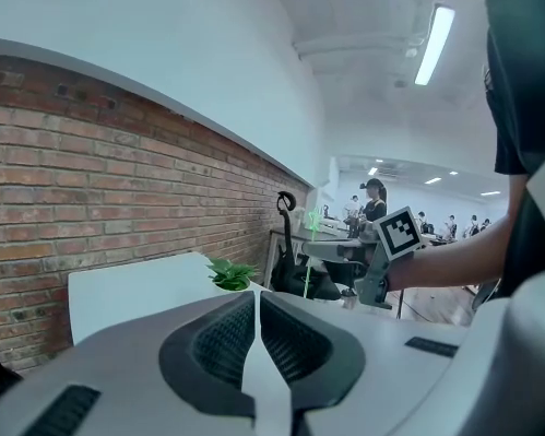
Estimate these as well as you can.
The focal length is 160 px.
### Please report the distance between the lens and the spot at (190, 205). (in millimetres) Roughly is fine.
823 mm, roughly.

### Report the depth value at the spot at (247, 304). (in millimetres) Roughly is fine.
It's about 96 mm away.

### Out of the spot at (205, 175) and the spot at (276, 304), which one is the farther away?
I think the spot at (205, 175).

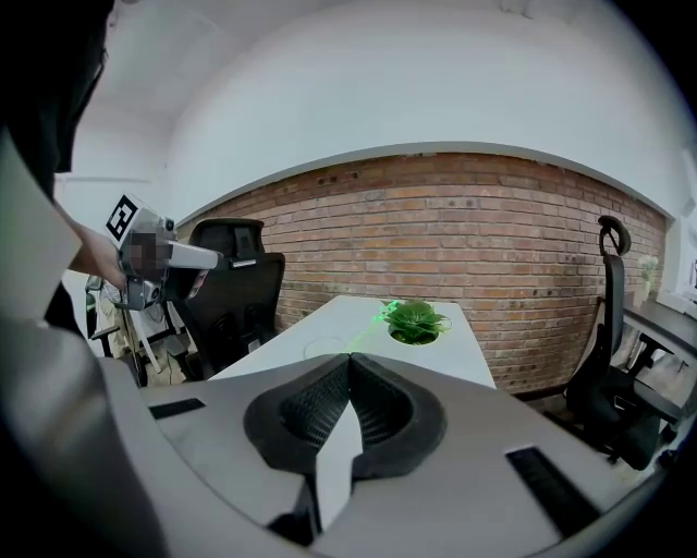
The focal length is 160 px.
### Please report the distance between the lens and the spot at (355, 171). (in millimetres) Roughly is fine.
764 mm, roughly.

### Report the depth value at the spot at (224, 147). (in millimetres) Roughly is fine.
It's about 830 mm away.

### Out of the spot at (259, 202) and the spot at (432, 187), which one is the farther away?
I think the spot at (259, 202).

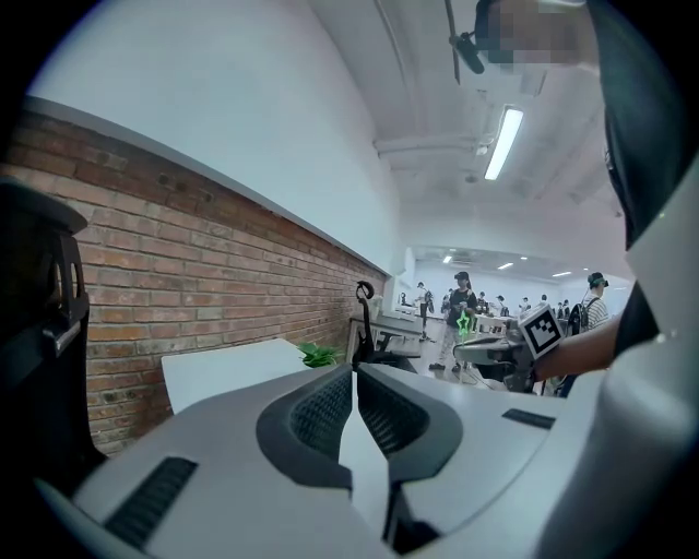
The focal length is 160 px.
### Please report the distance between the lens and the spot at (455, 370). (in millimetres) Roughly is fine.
2275 mm, roughly.

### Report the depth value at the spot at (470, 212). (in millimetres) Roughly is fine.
It's about 2686 mm away.

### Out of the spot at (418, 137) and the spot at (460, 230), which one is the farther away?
I think the spot at (460, 230).

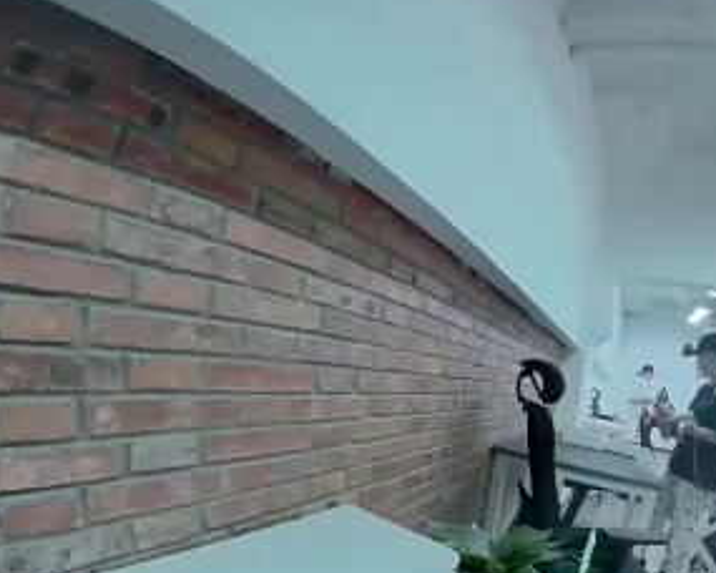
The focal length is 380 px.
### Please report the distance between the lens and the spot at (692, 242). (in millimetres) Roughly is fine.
2338 mm, roughly.

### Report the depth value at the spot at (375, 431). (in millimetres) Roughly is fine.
It's about 931 mm away.

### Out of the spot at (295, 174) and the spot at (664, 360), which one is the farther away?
I think the spot at (664, 360).

